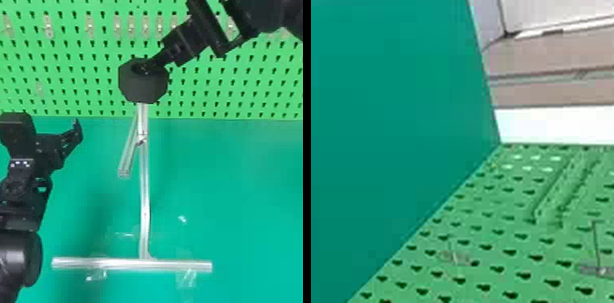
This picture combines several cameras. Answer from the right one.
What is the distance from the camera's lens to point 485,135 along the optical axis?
1197 mm

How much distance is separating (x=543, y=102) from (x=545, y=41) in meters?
0.673

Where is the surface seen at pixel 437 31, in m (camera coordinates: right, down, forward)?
(-0.059, -0.271, 1.020)

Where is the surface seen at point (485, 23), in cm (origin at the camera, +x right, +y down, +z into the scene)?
(11.3, -73.9, 266.5)

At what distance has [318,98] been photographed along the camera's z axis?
74.2cm

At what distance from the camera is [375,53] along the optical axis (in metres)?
0.857

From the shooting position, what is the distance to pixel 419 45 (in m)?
0.971

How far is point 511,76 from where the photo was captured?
2.036 metres

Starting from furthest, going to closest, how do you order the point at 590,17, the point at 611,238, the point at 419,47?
the point at 590,17 → the point at 419,47 → the point at 611,238

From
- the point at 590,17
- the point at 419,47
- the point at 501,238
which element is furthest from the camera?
the point at 590,17

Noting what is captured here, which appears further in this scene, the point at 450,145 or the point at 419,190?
the point at 450,145

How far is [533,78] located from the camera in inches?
76.54

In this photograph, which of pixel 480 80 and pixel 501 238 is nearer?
pixel 501 238

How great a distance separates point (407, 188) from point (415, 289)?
22.9 cm

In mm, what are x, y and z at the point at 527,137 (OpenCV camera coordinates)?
(204, -45, 1543)

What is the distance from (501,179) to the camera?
1.098 meters

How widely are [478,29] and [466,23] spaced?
5.151 ft

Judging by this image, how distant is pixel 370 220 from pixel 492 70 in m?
1.440

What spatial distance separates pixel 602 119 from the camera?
5.031 feet

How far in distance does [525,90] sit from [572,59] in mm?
270

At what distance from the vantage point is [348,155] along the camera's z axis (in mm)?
804

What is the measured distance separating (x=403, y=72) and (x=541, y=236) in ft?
1.404

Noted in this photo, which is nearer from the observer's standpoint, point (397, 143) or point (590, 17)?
point (397, 143)
